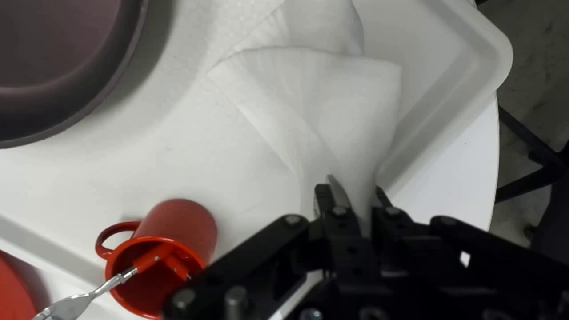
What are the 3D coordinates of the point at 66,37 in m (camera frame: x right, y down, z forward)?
(-0.188, -0.107, 0.281)

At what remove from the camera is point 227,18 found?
11.20 inches

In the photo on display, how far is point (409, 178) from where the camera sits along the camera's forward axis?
0.32 m

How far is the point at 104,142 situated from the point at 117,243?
0.11 metres

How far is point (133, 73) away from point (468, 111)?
12.07 inches

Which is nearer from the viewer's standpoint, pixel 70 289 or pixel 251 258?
pixel 251 258

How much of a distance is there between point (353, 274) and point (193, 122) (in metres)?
0.26

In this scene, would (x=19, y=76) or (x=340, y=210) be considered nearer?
(x=340, y=210)

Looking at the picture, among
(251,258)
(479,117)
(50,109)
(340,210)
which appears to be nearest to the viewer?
(251,258)

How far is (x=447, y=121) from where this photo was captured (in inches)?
12.00

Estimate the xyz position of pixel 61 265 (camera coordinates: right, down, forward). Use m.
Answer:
(-0.237, 0.111, 0.347)

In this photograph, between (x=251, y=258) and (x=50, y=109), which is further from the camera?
(x=50, y=109)

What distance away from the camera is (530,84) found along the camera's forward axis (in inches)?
43.09

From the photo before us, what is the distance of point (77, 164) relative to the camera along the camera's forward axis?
321 mm

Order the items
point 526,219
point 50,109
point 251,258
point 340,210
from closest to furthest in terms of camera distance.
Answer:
point 251,258, point 340,210, point 50,109, point 526,219

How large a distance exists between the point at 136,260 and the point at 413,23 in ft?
1.07

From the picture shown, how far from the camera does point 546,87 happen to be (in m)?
1.10

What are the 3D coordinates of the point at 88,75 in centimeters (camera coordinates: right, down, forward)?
(-17.2, -7.5, 28.5)

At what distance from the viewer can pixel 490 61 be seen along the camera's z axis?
0.29m

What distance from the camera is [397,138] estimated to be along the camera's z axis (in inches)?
13.01

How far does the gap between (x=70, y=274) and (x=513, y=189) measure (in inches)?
47.22

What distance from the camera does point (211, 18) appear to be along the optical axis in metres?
0.28

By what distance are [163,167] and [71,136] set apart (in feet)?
0.29
